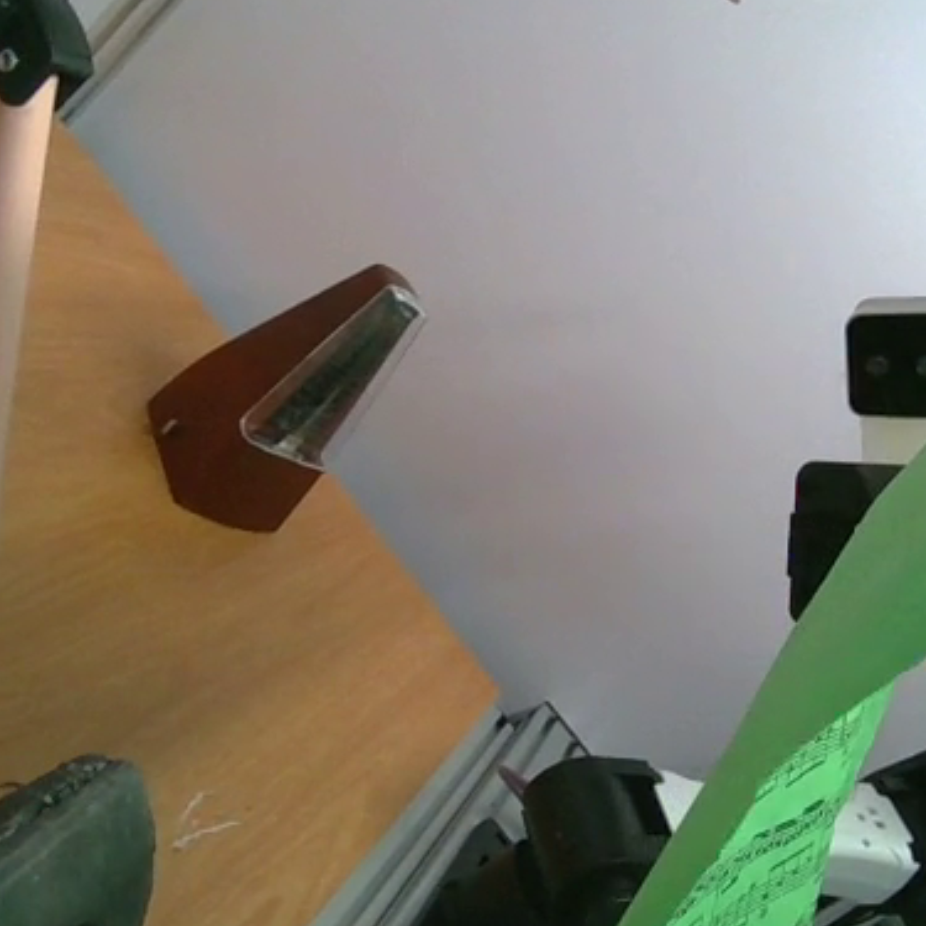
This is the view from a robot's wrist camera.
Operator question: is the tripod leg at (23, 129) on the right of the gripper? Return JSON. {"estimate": false}
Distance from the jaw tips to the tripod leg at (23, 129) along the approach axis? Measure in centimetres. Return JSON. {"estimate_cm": 19.4}
